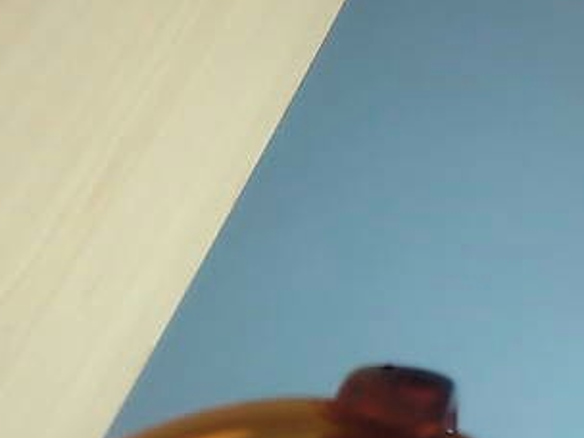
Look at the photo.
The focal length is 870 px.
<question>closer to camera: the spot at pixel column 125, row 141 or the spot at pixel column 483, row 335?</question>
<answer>The spot at pixel column 125, row 141</answer>
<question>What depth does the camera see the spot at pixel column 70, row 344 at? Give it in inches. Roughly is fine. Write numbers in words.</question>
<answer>Twenty-three inches</answer>
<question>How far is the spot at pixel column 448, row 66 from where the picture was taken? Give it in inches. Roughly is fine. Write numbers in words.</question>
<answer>Eighty-seven inches</answer>
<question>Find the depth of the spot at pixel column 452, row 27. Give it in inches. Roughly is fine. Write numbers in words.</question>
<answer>Ninety-one inches</answer>
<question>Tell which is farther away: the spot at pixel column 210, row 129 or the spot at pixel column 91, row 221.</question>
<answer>The spot at pixel column 210, row 129</answer>
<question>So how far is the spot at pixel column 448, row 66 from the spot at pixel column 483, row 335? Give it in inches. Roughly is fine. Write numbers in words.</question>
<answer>Thirty-one inches</answer>
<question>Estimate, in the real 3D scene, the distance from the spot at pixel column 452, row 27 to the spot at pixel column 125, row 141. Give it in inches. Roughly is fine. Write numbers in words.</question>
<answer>Seventy-four inches</answer>
